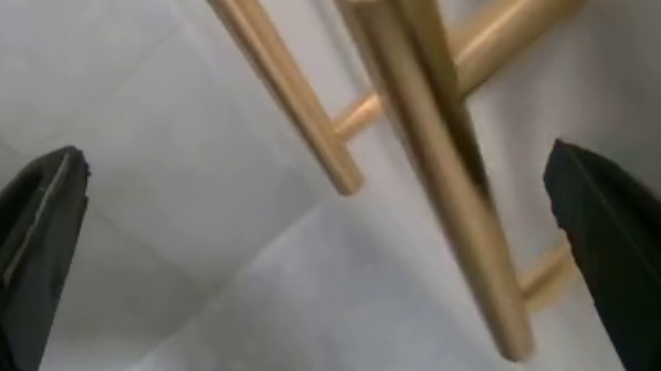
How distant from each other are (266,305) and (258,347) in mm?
58

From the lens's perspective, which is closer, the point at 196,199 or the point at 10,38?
the point at 10,38

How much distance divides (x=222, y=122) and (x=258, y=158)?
0.086 meters

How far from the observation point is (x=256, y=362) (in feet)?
2.767

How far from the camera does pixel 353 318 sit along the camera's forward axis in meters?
0.809

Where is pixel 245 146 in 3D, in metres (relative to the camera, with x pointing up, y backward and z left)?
(0.047, -0.748, 0.104)

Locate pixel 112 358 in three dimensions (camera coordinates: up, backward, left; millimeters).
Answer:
(-254, -885, 319)

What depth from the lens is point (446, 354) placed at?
0.740 m

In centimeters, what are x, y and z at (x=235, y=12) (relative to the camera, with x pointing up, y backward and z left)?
(4.5, -16.1, 2.5)

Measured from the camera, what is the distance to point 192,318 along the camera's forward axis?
3.012 feet

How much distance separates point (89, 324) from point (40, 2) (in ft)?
1.548

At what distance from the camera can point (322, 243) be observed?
876 millimetres

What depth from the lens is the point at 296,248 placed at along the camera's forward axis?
0.890m

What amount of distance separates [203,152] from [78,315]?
289 mm

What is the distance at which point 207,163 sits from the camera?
2.399ft

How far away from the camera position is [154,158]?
2.227 ft

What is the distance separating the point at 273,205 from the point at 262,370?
0.223m

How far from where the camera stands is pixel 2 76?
20.37 inches

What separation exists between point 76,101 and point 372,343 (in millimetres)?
455
